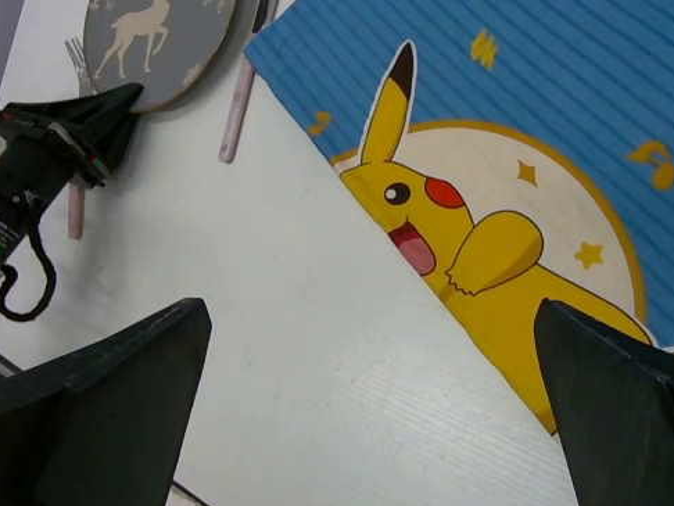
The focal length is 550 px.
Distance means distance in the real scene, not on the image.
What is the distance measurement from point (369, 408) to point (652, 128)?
256mm

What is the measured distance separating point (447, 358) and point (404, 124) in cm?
16.6

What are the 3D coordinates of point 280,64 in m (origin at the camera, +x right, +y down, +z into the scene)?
(-0.046, -0.155, 0.446)

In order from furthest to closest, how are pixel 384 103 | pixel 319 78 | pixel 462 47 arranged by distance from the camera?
pixel 319 78 > pixel 384 103 > pixel 462 47

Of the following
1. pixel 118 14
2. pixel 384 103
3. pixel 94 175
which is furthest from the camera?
pixel 118 14

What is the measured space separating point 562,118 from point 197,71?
320mm

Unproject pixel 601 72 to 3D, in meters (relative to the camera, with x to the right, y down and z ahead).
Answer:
(0.162, -0.110, 0.319)

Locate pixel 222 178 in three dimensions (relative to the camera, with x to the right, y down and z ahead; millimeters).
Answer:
(-99, -66, 481)

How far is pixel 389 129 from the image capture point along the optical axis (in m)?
0.40

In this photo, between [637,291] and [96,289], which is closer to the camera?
[637,291]

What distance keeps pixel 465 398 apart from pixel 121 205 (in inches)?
15.09

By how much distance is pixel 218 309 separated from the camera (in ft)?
1.54

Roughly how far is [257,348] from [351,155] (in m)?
0.17

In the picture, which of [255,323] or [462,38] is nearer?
[462,38]

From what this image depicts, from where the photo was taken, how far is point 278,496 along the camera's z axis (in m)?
0.42

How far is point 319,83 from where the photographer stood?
429 millimetres

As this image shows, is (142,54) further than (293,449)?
Yes

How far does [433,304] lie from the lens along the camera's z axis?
1.205 ft

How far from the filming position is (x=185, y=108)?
1.689 feet

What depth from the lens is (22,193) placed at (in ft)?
1.56

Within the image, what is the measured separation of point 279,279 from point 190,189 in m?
0.13

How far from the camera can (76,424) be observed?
8.9 centimetres

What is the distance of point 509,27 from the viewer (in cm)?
35.3
